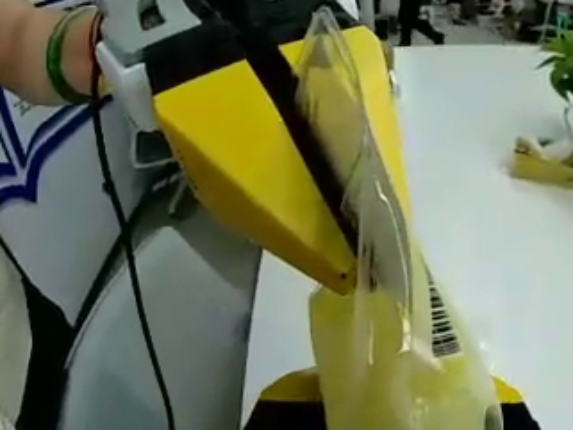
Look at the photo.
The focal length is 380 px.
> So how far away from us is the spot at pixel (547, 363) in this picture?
Looks like 32.9 cm.
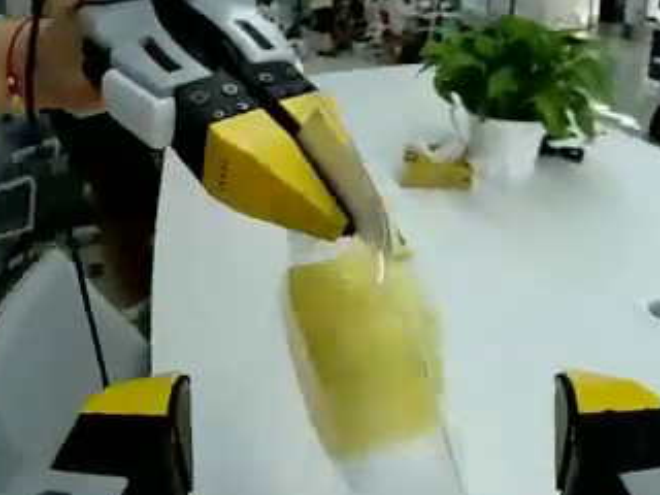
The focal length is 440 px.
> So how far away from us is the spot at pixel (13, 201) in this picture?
Looks like 155.9 cm.
